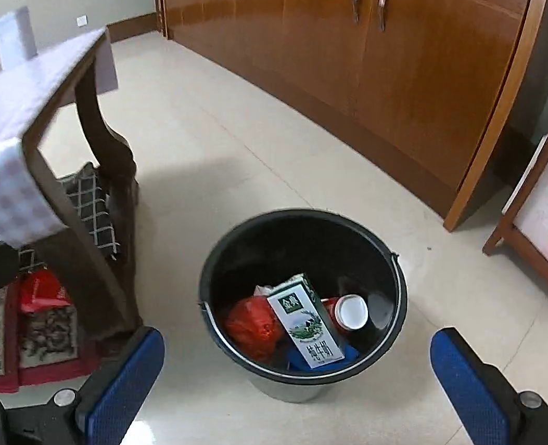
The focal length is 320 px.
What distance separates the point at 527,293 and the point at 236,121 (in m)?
1.054

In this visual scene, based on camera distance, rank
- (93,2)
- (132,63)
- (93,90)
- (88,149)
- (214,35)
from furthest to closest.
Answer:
(93,2) > (132,63) > (214,35) > (88,149) > (93,90)

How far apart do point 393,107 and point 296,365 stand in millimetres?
659

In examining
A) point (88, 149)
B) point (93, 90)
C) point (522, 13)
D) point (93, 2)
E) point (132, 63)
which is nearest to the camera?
point (522, 13)

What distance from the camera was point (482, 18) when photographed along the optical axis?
1.419 feet

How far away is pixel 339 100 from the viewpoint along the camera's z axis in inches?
35.73

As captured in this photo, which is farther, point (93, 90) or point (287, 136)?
point (287, 136)

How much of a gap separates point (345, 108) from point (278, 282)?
2.054ft

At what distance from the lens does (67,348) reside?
0.425 m

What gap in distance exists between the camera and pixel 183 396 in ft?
1.559

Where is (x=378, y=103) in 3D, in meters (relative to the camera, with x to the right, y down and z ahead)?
(0.275, -0.325, 0.786)

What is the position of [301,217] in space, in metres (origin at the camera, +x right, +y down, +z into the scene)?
(0.037, -0.007, 0.436)

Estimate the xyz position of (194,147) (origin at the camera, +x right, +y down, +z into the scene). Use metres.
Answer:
(-0.253, -0.239, 0.977)

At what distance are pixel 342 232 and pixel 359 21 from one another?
61.9cm

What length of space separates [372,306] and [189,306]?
35.4cm

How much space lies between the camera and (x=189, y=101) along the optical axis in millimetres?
1223

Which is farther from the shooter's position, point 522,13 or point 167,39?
point 167,39

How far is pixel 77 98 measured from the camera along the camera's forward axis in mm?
570

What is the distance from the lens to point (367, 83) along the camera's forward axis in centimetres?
78.8

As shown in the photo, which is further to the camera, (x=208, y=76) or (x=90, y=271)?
(x=208, y=76)

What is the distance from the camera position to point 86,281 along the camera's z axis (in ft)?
1.256

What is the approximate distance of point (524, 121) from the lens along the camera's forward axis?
0.591 metres

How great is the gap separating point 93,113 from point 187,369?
579mm
